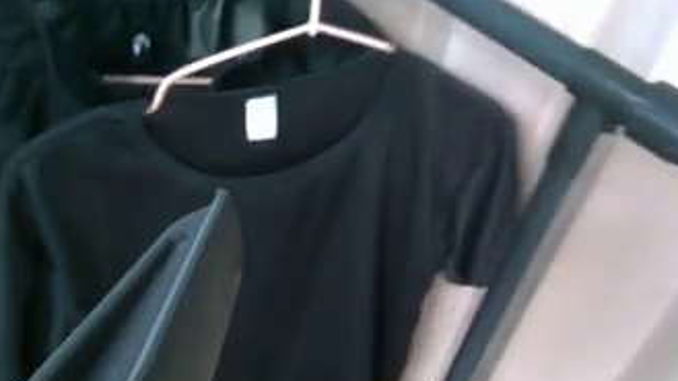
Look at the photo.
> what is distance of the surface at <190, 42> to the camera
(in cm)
Its depth is about 64.4 centimeters.
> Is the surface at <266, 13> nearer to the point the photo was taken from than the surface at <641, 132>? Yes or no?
no
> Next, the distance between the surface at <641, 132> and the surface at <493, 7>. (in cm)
~10.9 centimeters
